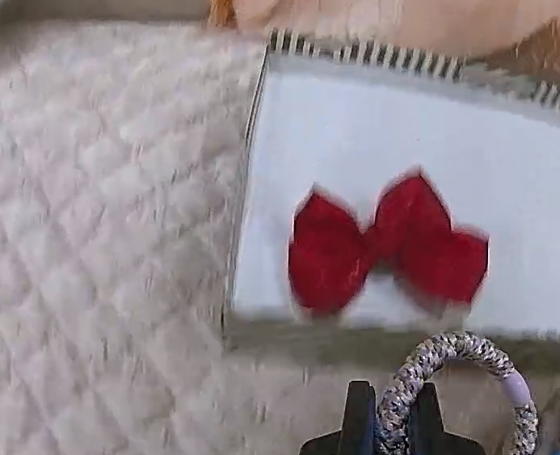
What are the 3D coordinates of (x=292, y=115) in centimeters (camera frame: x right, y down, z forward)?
(0.7, -7.8, 34.4)

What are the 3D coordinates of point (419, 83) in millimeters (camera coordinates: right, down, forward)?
(105, -115, 370)

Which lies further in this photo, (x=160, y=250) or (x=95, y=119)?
(x=95, y=119)

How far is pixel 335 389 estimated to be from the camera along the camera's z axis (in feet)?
0.76

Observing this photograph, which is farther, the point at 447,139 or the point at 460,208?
the point at 447,139

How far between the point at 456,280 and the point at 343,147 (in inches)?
4.92

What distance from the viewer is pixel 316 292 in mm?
250

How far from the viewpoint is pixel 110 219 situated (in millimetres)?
285

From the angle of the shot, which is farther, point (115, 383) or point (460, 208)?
point (460, 208)

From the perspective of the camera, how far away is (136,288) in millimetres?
258

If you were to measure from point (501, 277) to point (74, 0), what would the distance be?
468 mm

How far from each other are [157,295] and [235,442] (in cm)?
8.7

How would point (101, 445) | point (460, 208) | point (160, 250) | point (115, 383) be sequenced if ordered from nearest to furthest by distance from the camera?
point (101, 445) → point (115, 383) → point (160, 250) → point (460, 208)

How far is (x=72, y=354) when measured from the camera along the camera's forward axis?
232 mm

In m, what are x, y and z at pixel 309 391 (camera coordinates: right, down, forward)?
(0.013, 0.078, 0.231)

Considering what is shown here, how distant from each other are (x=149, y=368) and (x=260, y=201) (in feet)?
0.38

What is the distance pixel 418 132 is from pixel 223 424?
0.24 m

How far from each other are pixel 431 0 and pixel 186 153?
0.777 feet

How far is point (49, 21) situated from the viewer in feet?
1.45

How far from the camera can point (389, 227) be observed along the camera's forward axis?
10.43 inches

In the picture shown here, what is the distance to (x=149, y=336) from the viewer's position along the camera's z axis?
24.2 cm

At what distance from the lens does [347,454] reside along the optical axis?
8.6 cm

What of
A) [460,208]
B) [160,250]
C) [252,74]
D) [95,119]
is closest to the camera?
[160,250]
